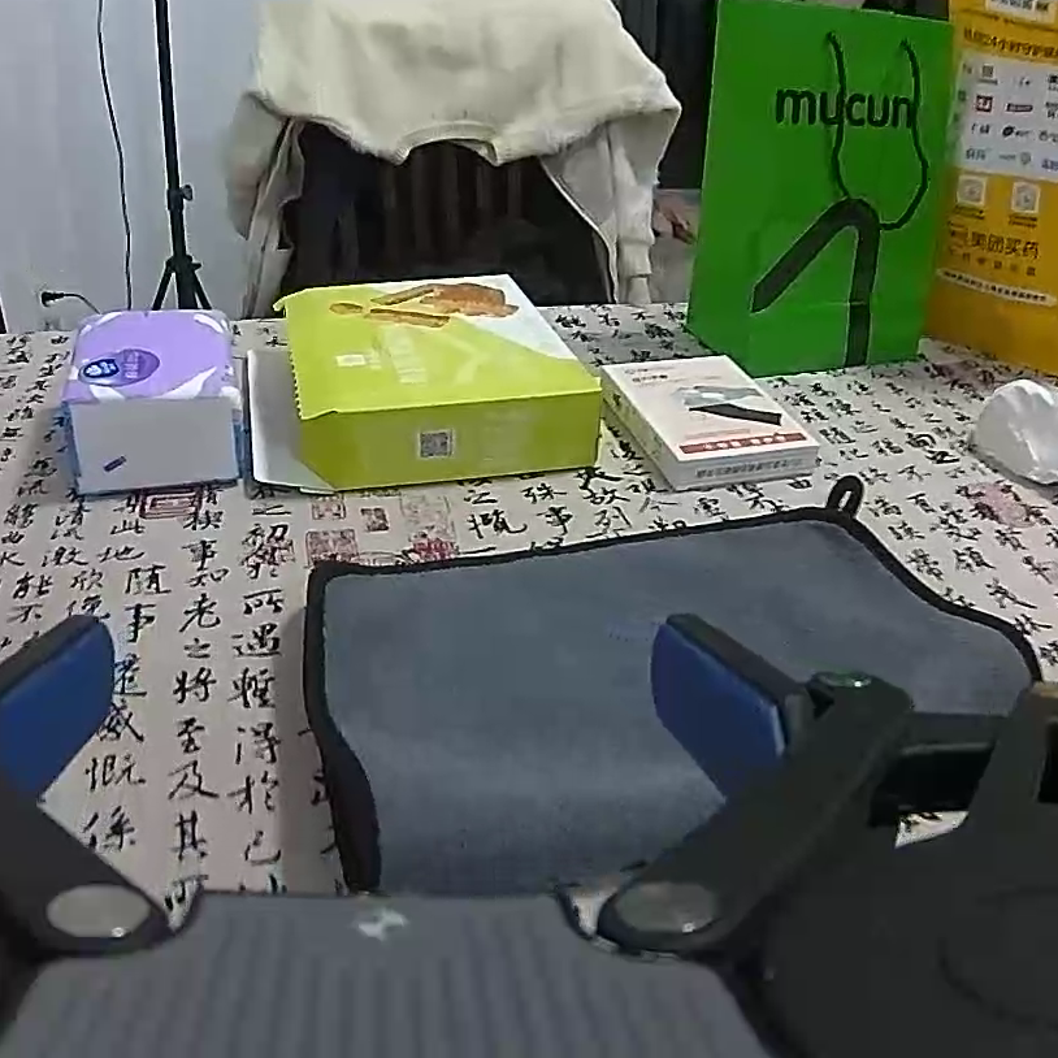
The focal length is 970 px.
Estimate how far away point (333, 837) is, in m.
0.318
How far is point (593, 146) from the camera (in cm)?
143.7
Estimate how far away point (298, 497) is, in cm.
53.3
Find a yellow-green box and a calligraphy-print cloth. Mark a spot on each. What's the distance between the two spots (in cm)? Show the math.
Yellow-green box: at (424, 382), depth: about 54.3 cm
Calligraphy-print cloth: at (207, 798), depth: about 33.6 cm
Offset across the image: about 17.9 cm
Depth offset = 54.3 - 33.6 = 20.7 cm
Total distance = sqrt(offset across the image^2 + depth offset^2) = sqrt(17.9^2 + 20.7^2) = 27.4 cm
